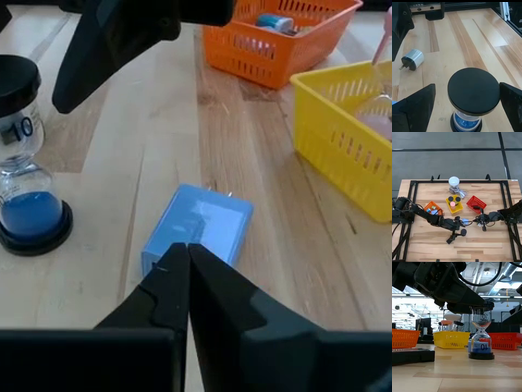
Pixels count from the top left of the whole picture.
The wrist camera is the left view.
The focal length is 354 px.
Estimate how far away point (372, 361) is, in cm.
3.5
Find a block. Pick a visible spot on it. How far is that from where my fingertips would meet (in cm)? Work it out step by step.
Where the fingertips would meet: at (188, 258), depth: about 10.9 cm
Block: at (198, 228), depth: about 18.5 cm
Ahead = object depth - fingertip depth = 18.5 - 10.9 = 7.6 cm
Right of the fingertips: about 1.3 cm
Down from the fingertips: about -0.3 cm
Total distance = sqrt(ahead^2 + right^2 + down^2) = sqrt(7.6^2 + 1.3^2 + (-0.3)^2) = 7.7 cm
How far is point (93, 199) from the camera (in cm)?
23.8
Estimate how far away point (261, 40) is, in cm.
32.3
